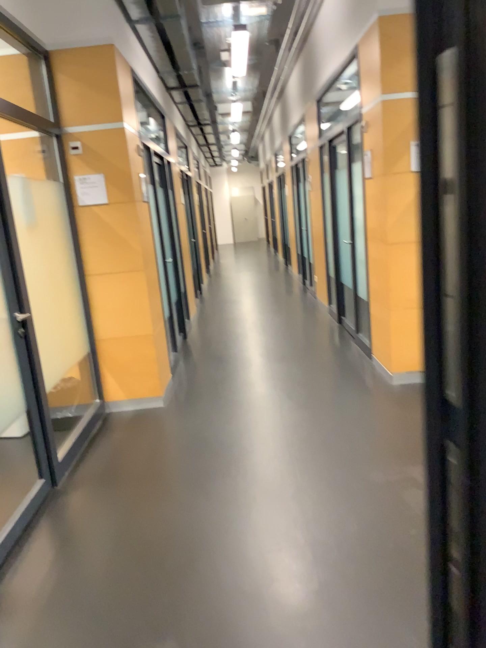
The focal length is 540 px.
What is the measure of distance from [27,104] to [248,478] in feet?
9.53

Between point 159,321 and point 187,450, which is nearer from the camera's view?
point 187,450

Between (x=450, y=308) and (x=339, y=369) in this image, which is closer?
(x=450, y=308)

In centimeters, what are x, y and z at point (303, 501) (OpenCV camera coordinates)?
(31, 92, 269)

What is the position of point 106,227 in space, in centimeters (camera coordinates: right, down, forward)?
(-99, -65, 390)

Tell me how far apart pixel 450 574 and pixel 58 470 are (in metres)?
2.92

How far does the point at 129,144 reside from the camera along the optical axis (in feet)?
12.7

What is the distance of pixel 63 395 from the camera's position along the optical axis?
4.14 m

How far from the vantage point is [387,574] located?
2096 mm

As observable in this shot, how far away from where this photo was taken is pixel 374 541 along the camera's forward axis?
231 centimetres

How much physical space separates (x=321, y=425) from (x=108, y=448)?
1419 millimetres

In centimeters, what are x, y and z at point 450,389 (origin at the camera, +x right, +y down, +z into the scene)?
(22, 8, 56)

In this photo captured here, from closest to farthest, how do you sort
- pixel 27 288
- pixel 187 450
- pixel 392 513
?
pixel 392 513 → pixel 187 450 → pixel 27 288

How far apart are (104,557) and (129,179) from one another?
8.37 feet

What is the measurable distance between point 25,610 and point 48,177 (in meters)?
2.81

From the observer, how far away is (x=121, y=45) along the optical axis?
12.7ft

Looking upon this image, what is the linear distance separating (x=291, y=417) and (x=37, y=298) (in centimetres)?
201

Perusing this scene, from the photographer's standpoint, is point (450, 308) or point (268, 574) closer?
point (450, 308)

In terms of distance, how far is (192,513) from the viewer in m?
2.66

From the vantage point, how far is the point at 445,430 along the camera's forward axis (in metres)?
0.56

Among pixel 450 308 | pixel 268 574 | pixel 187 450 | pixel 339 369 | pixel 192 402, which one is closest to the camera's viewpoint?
pixel 450 308

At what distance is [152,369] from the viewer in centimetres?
411

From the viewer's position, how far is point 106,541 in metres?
2.49
